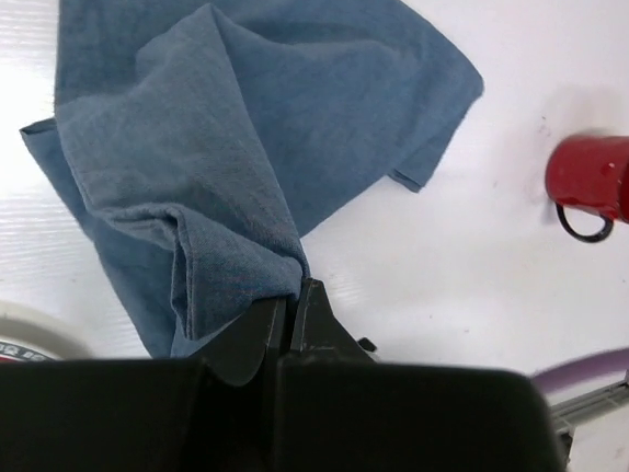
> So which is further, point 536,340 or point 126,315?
Point 536,340.
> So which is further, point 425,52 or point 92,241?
Point 425,52.
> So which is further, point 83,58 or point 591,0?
Point 591,0.
